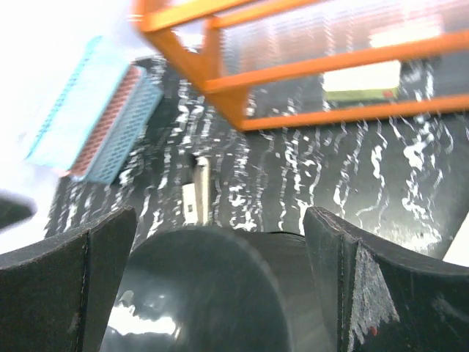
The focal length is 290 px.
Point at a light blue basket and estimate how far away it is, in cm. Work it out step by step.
Pixel: (66, 130)
Edges: (45, 165), (113, 47)
Span in the image = sqrt((113 - 45)**2 + (165 - 47)**2) = 136 px
True span ~ 27.4 cm
Depth = focal length * true span / span in the image = 290 * 27.4 / 136 = 58.4 cm
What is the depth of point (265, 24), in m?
0.436
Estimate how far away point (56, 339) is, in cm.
8.1
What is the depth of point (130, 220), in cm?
13.8
